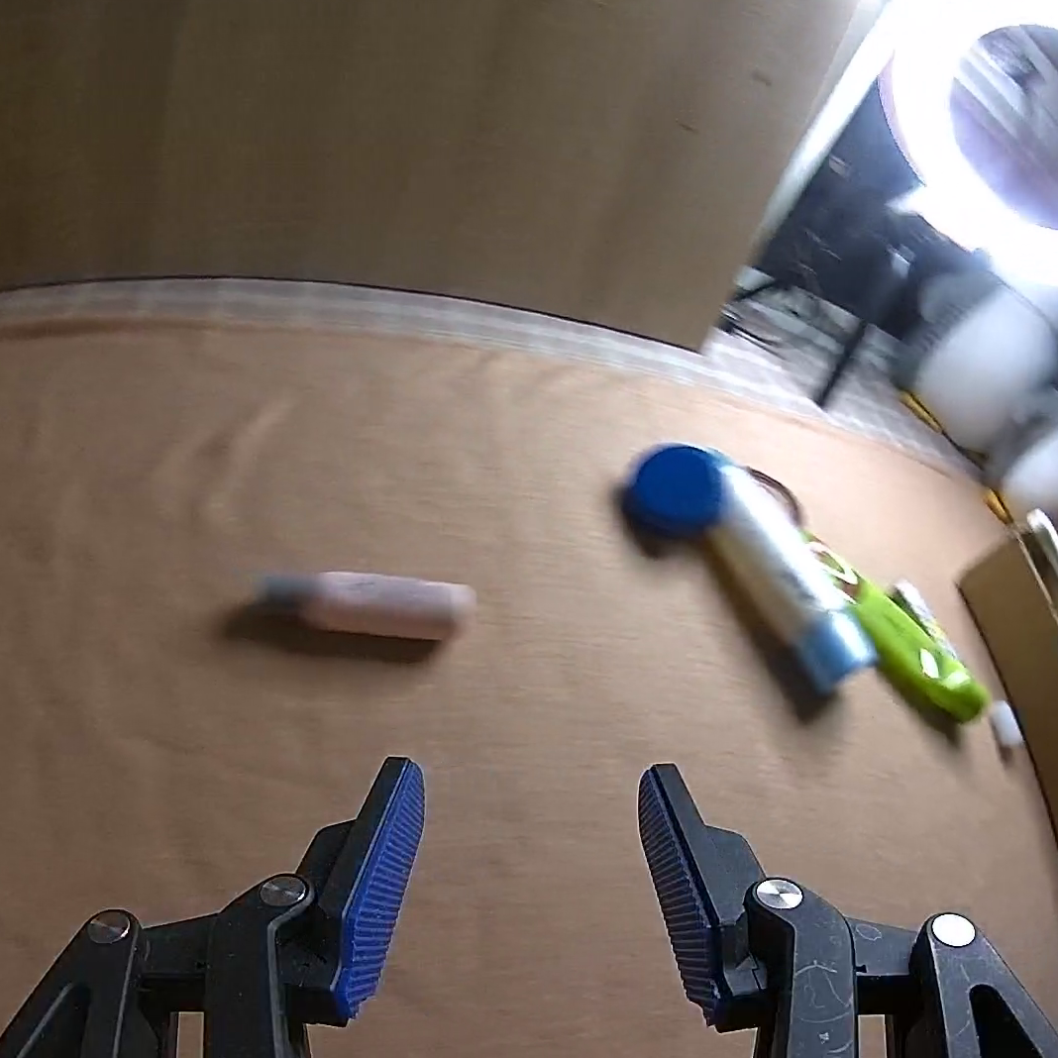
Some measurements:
grip width for the small pink bottle (cm): 2.2
straight-line distance the small pink bottle seen at (370,610) to the blue cap seen at (677,490) (cm): 15.8
which farther the small pink bottle or the blue cap: blue cap
